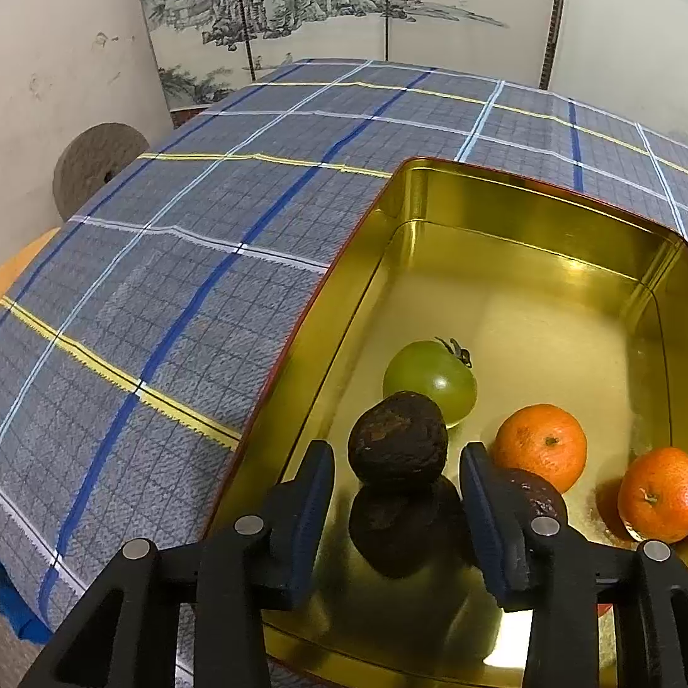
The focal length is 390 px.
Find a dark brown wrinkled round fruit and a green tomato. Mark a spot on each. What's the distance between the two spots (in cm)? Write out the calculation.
Dark brown wrinkled round fruit: at (398, 445), depth ≈ 11.5 cm
Green tomato: at (432, 369), depth ≈ 14.3 cm
Offset across the image ≈ 2.6 cm
Depth offset = 14.3 − 11.5 = 2.8 cm
Total distance = √(offset across the image² + depth offset²) = √(2.6² + 2.8²) = 3.8 cm
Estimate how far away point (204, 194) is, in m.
0.27
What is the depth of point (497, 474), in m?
0.10
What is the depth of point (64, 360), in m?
0.18
